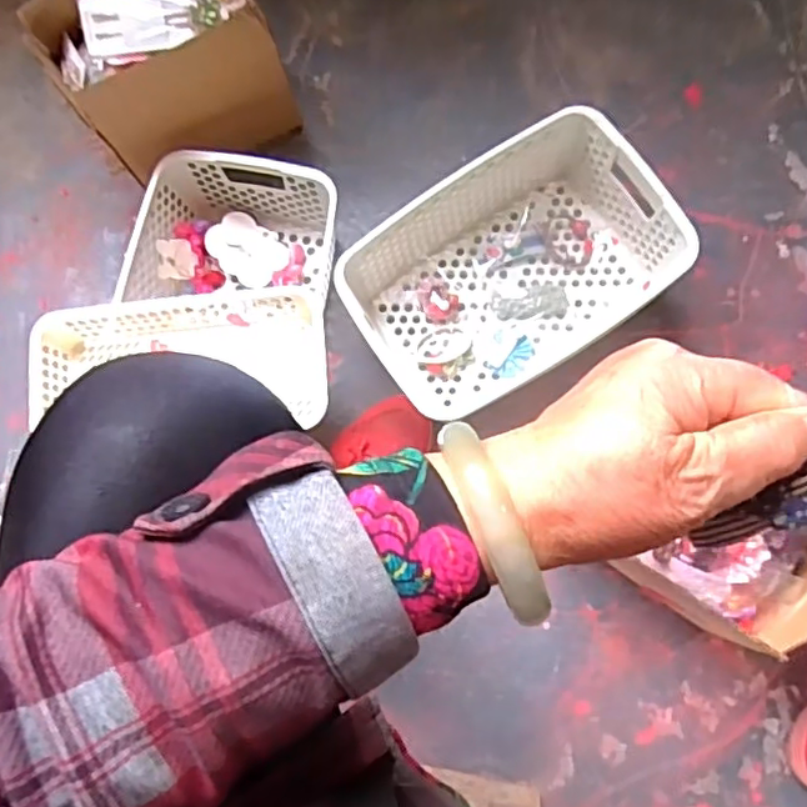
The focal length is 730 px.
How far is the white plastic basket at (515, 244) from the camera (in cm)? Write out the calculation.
Edges: (375, 357), (654, 170)
Actual size ≈ 32.8 cm
Size in pixels = √((654 − 375)² + (357 − 170)²) = 336 px
Depth = focal length × actual size ÷ size in pixels = 730 × 32.8 ÷ 336 = 71.3 cm
